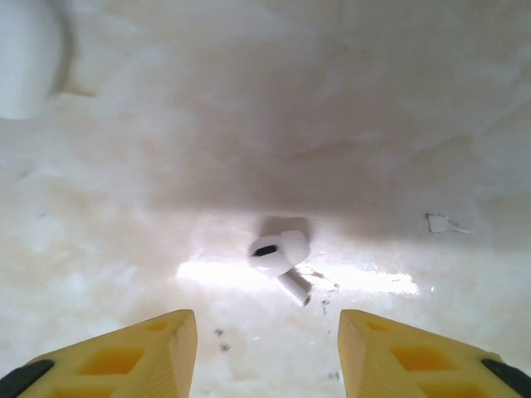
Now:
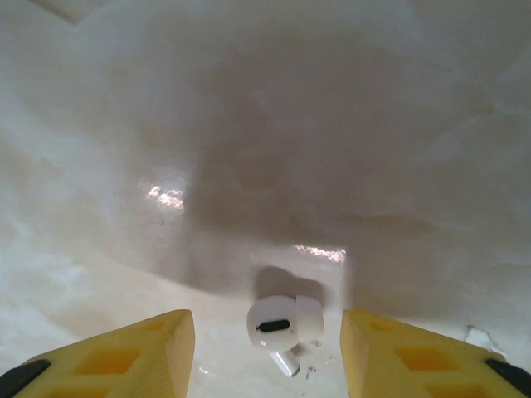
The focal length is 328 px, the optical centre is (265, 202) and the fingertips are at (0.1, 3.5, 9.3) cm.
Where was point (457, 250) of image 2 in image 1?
[381, 153]
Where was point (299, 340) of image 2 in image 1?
[290, 261]
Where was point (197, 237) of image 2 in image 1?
[200, 212]
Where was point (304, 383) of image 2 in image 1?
[324, 318]
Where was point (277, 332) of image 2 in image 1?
[271, 256]
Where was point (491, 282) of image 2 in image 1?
[421, 169]
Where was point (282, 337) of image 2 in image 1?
[277, 261]
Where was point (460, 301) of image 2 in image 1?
[407, 194]
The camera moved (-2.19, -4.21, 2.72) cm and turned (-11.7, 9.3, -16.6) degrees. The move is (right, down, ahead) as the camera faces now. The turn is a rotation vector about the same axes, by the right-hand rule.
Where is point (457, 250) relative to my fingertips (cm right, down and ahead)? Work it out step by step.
In image 1: (381, 153)
Lens distortion: small
With the camera's turn undone = (381, 153) rotated by (11.7, -9.3, 16.6) degrees = (346, 115)
Parallax in y = 115 - 250 = -135 px
Pixels from centre = 115 - 202 = -87 px
Depth = (focal length * move down - pixels from centre * move ahead) / parallax = (328 * (-4.21) - (-87) * 2.72) / (-135) = (-1380.88 - (-236.64)) / (-135) = -1144.24 / (-135) = 8.5 cm
Right of the camera = (x - centre x) * depth / focal length = (457 - 265) * 8.5 / 328 = 5.0 cm
Down from the camera = (y - centre y) * depth / focal length = (250 - 202) * 8.5 / 328 = 1.2 cm
Offset = (right, down, depth) - fingertips = (5.0, 1.2, 8.5) - (0.1, 3.5, 9.3) = (4.9, -2.3, -0.8) cm
Between the fingers? no
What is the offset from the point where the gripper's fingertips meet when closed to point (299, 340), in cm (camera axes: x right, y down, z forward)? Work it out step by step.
In image 1: (290, 261)
Lens distortion: small
With the camera's turn undone = (290, 261) rotated by (11.7, -9.3, 16.6) degrees = (229, 191)
Parallax in y = 191 - 340 = -149 px
Pixels from centre = 191 - 202 = -11 px
Depth = (focal length * move down - pixels from centre * move ahead) / parallax = (328 * (-4.21) - (-11) * 2.72) / (-149) = (-1380.88 - (-29.92)) / (-149) = -1350.96 / (-149) = 9.1 cm
Right of the camera = (x - centre x) * depth / focal length = (299 - 265) * 9.1 / 328 = 0.9 cm
Down from the camera = (y - centre y) * depth / focal length = (340 - 202) * 9.1 / 328 = 3.8 cm
Offset = (right, down, depth) - fingertips = (0.9, 3.8, 9.1) - (0.1, 3.5, 9.3) = (0.8, 0.3, -0.2) cm
Between the fingers? yes
